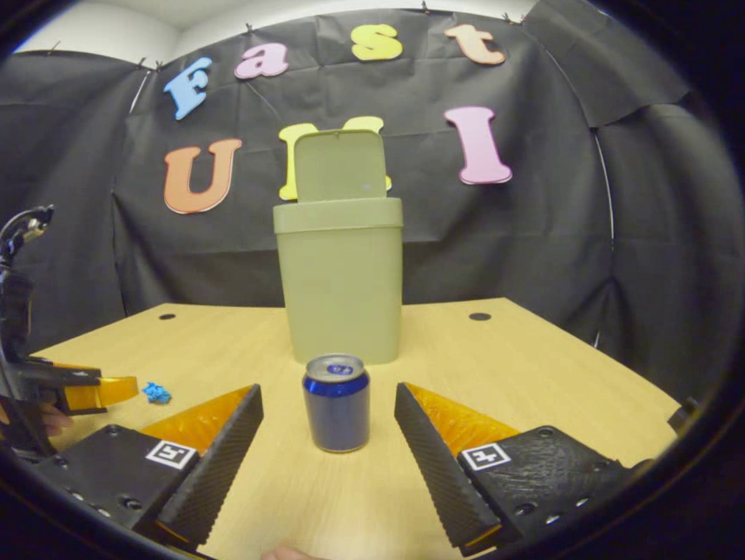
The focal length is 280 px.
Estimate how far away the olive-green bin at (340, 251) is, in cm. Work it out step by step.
True size: about 18.8 cm
Edge pixels: (278, 246), (401, 246)
Apparent size = 401 - 278 = 123 px
Depth = focal length * true size / apparent size = 280 * 18.8 / 123 = 42.8 cm
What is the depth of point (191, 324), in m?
0.675
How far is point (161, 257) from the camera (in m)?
0.895
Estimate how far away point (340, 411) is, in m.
0.208
